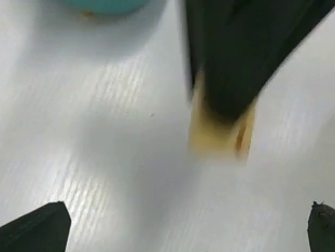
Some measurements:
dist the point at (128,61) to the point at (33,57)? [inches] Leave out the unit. 3.4
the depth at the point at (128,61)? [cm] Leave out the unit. 42.2
